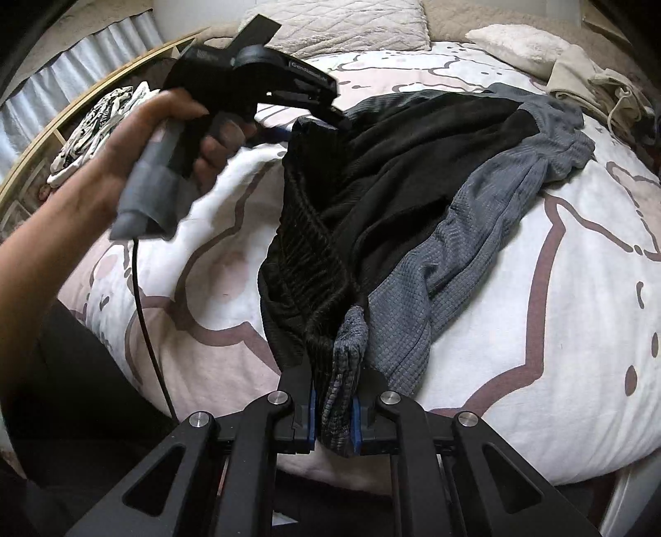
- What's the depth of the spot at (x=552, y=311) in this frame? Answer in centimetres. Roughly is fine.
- 12 cm
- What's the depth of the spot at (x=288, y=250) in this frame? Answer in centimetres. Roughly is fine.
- 14 cm
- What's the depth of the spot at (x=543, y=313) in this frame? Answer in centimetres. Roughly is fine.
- 12 cm
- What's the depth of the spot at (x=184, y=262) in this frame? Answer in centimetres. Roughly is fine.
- 21 cm
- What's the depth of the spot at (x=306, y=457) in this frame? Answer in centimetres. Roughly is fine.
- 12 cm
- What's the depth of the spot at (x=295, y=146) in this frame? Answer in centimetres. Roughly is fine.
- 17 cm
